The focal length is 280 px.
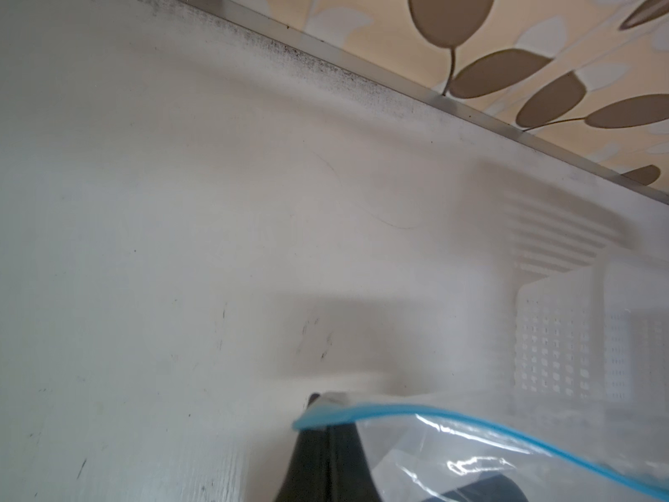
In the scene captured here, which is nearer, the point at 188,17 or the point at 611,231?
the point at 188,17

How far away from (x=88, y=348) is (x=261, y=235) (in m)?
0.144

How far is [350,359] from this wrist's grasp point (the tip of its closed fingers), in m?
0.182

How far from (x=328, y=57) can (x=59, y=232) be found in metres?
0.283

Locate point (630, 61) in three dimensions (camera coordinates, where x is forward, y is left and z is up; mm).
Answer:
(308, -321, 192)

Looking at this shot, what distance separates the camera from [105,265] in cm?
20.0

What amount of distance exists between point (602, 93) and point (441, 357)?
0.366 m

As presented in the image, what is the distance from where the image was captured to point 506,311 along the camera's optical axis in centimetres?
36.0

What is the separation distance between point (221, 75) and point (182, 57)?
3.2cm

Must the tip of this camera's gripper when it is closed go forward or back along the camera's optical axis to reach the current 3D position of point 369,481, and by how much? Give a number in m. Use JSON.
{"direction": "back", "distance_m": 0.031}

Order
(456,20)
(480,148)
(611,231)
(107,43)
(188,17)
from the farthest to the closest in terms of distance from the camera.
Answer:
(611,231)
(480,148)
(456,20)
(188,17)
(107,43)

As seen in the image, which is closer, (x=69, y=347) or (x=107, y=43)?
(x=69, y=347)

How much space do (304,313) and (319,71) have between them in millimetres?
227

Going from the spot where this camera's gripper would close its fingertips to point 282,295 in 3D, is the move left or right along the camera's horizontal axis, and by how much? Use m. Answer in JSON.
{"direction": "left", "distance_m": 0.043}

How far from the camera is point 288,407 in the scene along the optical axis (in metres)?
0.243

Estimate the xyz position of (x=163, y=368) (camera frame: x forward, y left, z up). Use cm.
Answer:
(20.9, 12.9, -8.3)

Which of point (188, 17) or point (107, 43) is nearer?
point (107, 43)

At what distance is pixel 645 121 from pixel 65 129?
2.185 feet

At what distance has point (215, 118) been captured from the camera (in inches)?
9.46

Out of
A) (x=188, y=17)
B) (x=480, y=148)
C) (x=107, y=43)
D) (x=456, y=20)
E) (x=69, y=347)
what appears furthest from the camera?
(x=480, y=148)

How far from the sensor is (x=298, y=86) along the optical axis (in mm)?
274

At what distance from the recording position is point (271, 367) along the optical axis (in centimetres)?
24.0

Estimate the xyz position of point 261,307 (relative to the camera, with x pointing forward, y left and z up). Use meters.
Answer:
(0.241, 0.063, -0.046)

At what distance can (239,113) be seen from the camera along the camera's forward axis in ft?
0.816

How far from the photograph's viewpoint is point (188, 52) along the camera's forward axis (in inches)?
9.31

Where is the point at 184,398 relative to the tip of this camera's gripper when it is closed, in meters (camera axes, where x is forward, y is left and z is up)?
(0.119, 0.113, -0.056)

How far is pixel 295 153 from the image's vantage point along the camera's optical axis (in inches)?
10.48
